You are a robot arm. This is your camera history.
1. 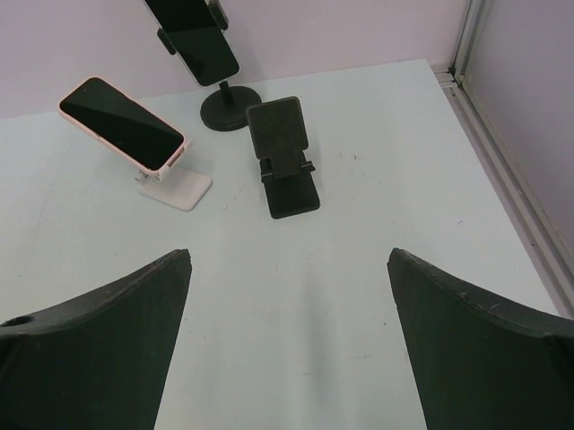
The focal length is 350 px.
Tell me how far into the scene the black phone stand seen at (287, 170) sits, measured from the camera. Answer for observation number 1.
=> 44.9 centimetres.
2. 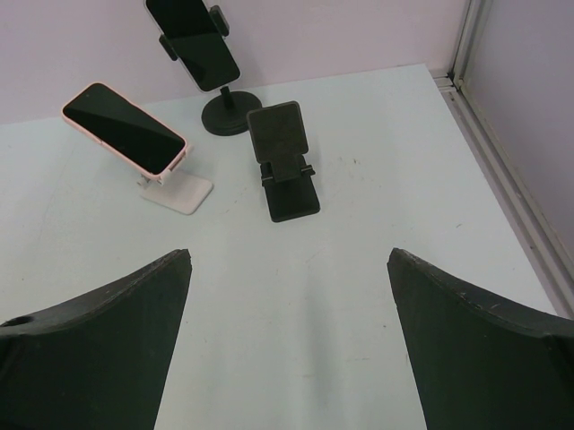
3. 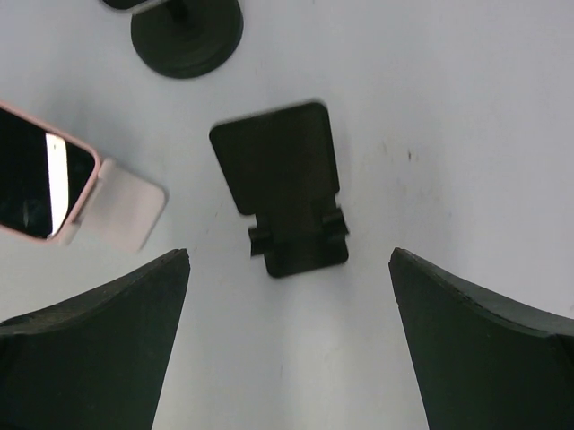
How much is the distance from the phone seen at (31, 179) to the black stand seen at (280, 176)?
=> 16.6 centimetres.
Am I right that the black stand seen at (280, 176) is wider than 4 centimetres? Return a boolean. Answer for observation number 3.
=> True
